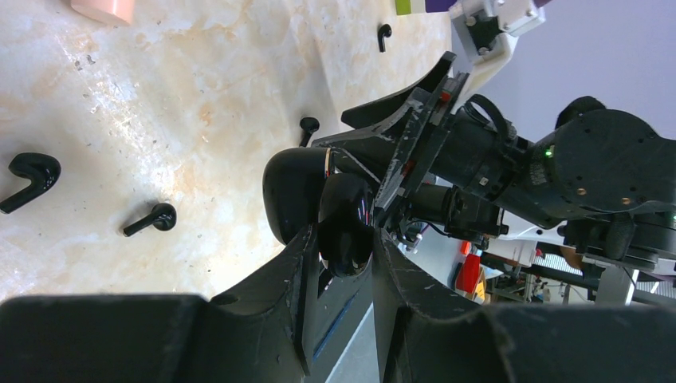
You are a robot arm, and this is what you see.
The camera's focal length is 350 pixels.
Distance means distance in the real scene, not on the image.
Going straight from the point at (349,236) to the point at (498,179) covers 17 cm.
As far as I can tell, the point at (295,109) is 32 cm from the camera.
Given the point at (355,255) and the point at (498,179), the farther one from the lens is the point at (498,179).
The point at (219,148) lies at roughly 26 cm from the camera.
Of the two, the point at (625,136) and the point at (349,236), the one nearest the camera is the point at (349,236).
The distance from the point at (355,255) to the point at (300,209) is 3 cm.
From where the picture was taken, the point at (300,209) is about 14 cm away.
